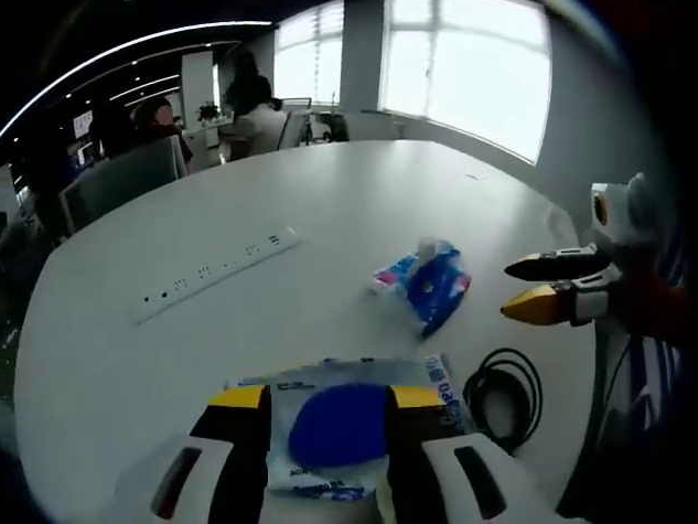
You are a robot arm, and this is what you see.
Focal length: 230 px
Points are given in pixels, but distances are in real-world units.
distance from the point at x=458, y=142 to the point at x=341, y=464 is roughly 236.5cm
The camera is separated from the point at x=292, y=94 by 317.5cm.
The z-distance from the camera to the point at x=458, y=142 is 182.5cm.
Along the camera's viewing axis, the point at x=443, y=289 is 27.8cm out.
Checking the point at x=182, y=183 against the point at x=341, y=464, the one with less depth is the point at x=341, y=464.
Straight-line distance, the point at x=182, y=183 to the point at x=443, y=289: 84.3cm.
